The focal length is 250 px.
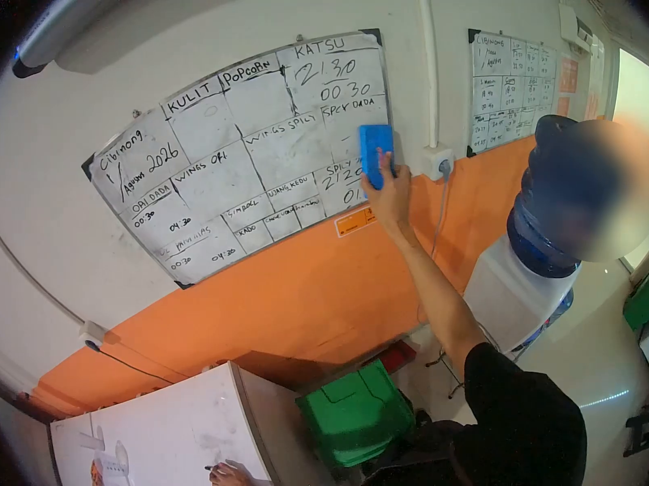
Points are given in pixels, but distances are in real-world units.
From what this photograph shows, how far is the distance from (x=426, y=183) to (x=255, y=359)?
1007 millimetres

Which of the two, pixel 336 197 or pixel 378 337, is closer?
pixel 336 197

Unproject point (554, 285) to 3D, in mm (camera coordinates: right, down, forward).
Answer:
(646, 111, 469)

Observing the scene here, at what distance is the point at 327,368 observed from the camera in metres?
1.266

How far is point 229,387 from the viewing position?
662 mm

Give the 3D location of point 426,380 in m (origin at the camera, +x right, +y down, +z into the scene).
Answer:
(0.586, 0.803, 1.203)

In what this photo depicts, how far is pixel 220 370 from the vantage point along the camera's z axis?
717mm

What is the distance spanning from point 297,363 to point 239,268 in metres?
0.780

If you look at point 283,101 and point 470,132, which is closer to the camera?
point 283,101

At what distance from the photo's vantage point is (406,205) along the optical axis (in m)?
0.462

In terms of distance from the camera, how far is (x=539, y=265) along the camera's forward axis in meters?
0.469

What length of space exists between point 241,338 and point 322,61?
829 millimetres

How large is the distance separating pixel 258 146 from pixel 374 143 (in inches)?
8.91

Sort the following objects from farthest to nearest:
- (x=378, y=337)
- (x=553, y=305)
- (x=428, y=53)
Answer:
1. (x=378, y=337)
2. (x=553, y=305)
3. (x=428, y=53)

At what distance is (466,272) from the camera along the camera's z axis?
116.3 centimetres

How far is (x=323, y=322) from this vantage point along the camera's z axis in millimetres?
919

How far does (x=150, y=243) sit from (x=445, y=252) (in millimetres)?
981

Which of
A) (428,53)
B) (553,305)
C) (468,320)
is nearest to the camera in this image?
(468,320)

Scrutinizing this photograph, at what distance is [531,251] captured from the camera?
0.476 metres

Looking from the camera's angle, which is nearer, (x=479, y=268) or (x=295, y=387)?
(x=479, y=268)

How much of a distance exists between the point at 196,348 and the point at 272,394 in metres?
0.347

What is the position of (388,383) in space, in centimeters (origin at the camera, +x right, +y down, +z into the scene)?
(24.3, 54.6, 83.2)

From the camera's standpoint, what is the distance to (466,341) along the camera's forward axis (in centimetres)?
33.0
